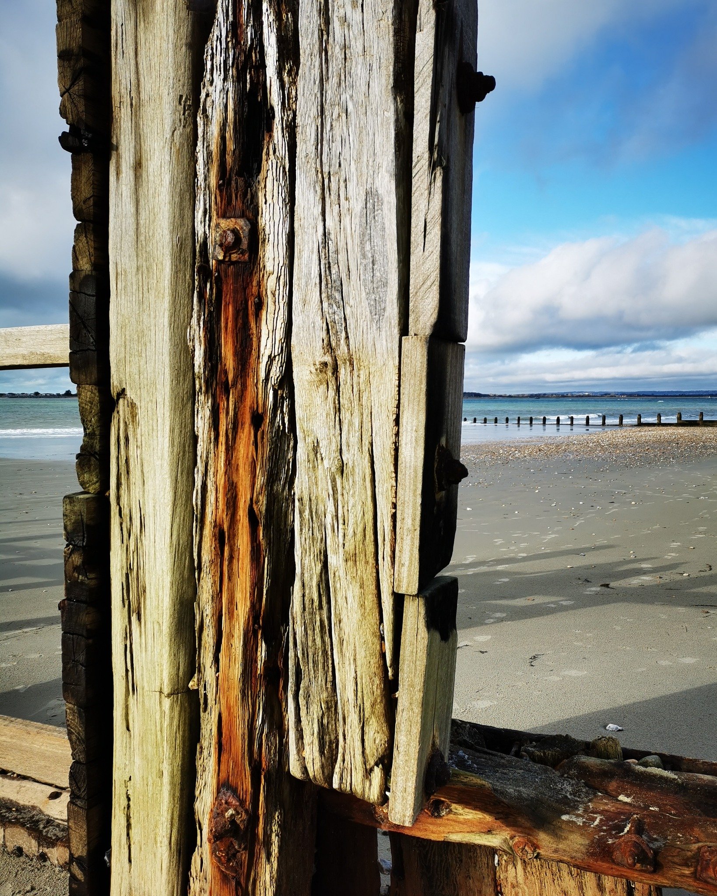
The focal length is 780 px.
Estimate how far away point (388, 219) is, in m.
0.672
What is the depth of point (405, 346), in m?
0.670
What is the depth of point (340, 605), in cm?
71.5
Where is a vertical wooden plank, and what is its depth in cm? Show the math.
Position in the image: (427, 460)
Opposite edges: (417, 592), (435, 340)
Size in the image = √((435 − 417)² + (592 − 340)²) = 253 px
True size ≈ 22.0 cm
Distance from the camera = focal length × true size / size in the image = 780 × 22.0 / 253 = 67.8 cm
